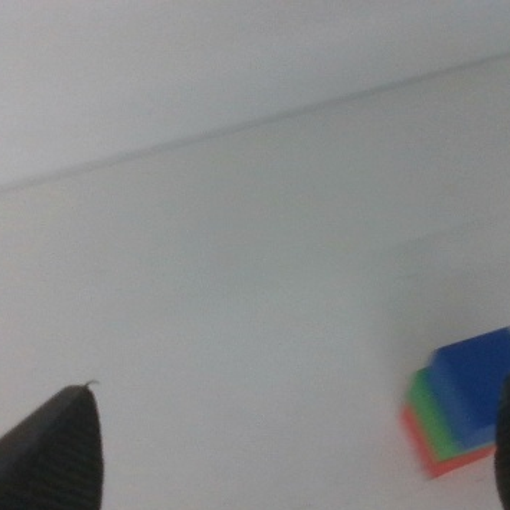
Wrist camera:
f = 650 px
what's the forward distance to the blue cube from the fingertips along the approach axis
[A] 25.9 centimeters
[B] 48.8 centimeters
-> A
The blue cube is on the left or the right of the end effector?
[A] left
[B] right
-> B
